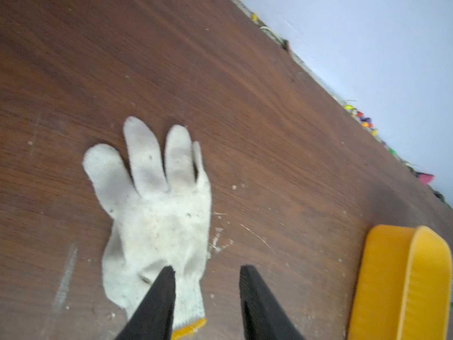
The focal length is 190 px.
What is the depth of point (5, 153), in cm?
15.0
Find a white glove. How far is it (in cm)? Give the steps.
Location: (155, 218)
Edge pixels: (110, 235), (210, 218)
Apparent size = sqrt((210 - 110)^2 + (235 - 218)^2) = 101 px
True size ≈ 10.0 cm
Distance = focal length * true size / apparent size = 190 * 10.0 / 101 = 18.8 cm
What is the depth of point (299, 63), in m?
0.303
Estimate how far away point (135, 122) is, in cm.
18.5
